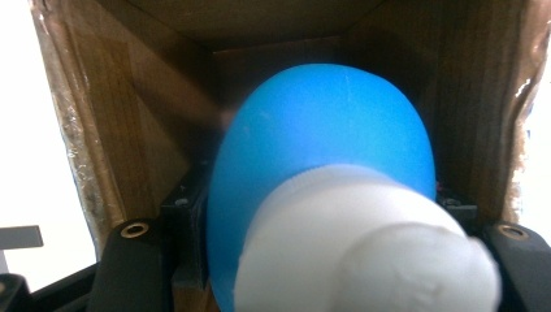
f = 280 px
Question: The point at (411, 51) and the point at (135, 64): distance?
a. 89 mm
b. 156 mm
c. 272 mm
Answer: a.

Question: How far off is the point at (125, 274) from whoever took this picture?
a. 123 mm
b. 30 mm
c. 15 mm
d. 61 mm
Answer: d.

Question: how far away is the point at (506, 142) from the camera in this shot
a. 122 mm
b. 62 mm
Answer: b.

Question: What is the distance between the camera and the point at (411, 51)?
a. 98 mm
b. 50 mm
c. 190 mm
Answer: a.

Question: Which of these is closer to the viewer: the point at (325, 52) or the point at (135, 64)?
a. the point at (325, 52)
b. the point at (135, 64)
Answer: b.

